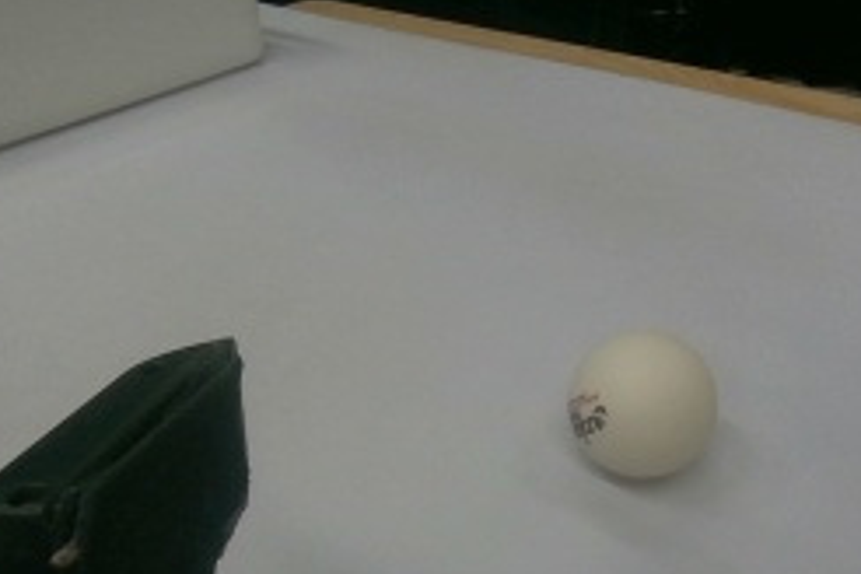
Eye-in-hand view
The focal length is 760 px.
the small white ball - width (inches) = 1.5
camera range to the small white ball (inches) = 7.6
